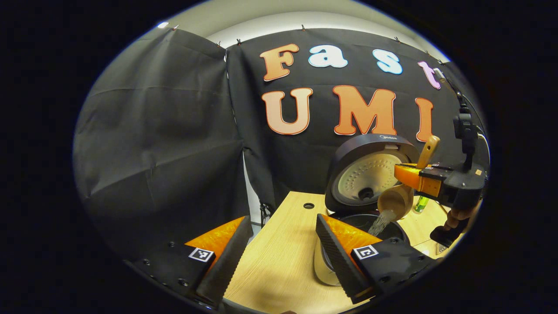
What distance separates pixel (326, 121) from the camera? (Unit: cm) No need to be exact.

around 73cm

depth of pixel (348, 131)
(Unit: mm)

around 684mm

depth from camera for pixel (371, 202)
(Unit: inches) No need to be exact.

around 13in

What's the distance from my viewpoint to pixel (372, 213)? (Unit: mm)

around 321mm

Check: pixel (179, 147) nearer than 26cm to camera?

no

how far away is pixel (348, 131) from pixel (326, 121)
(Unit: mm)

around 141mm

